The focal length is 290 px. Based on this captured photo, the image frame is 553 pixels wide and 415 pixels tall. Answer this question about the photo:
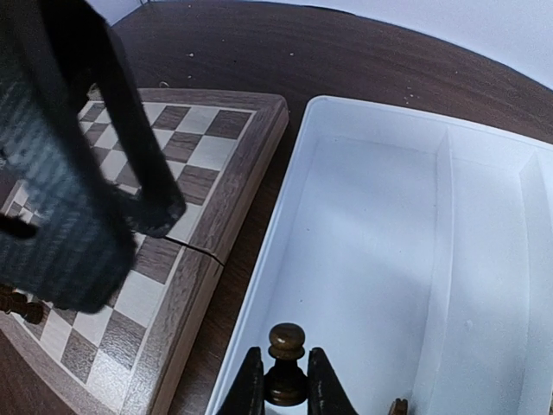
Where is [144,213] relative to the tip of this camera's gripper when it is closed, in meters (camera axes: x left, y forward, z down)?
(0.043, -0.008, -0.052)

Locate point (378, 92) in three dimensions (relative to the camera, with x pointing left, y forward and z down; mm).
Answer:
(-94, 257, -108)

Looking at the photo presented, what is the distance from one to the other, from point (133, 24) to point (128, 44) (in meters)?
0.11

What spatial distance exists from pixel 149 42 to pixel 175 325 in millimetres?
439

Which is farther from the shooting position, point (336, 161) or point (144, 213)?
point (336, 161)

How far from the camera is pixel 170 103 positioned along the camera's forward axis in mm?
256

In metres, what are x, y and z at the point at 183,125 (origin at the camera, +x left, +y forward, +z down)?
(0.083, 0.236, -0.068)

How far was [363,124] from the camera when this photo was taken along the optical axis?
0.693 ft

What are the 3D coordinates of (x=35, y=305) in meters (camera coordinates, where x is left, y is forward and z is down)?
(0.194, 0.166, 0.080)

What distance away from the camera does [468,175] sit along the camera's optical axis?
0.644 feet

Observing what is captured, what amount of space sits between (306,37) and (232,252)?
27.8cm

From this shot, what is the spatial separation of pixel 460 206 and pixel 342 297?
0.11 m

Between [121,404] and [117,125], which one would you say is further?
[121,404]

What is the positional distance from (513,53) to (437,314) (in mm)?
359

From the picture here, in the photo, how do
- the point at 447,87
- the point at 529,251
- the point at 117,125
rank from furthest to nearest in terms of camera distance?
the point at 447,87 → the point at 529,251 → the point at 117,125

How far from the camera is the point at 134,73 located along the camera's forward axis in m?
0.35

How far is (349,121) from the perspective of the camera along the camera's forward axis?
0.702 feet

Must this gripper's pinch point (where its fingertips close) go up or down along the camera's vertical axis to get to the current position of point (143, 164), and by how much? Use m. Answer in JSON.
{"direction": "up", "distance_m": 0.067}

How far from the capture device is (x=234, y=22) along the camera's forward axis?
1.234ft

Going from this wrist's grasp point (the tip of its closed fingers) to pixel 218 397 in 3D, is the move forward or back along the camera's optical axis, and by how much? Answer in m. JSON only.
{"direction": "forward", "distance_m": 0.027}

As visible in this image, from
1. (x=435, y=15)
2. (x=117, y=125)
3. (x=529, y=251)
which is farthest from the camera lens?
(x=435, y=15)

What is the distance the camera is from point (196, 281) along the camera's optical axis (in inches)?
6.55

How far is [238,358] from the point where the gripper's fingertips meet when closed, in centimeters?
5.4

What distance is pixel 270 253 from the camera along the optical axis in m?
0.16

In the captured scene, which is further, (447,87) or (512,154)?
(447,87)

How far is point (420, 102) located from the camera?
0.24m

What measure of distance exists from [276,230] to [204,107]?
0.472 feet
